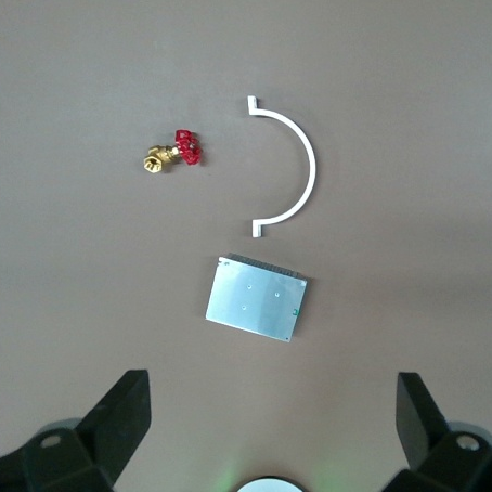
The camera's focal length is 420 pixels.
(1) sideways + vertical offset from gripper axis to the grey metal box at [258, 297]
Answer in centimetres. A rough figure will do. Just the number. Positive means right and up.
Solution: [-5, -6]
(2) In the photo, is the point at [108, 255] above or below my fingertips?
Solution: above
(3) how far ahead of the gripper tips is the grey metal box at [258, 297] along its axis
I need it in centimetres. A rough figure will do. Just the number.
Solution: 44
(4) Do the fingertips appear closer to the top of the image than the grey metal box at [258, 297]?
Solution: no
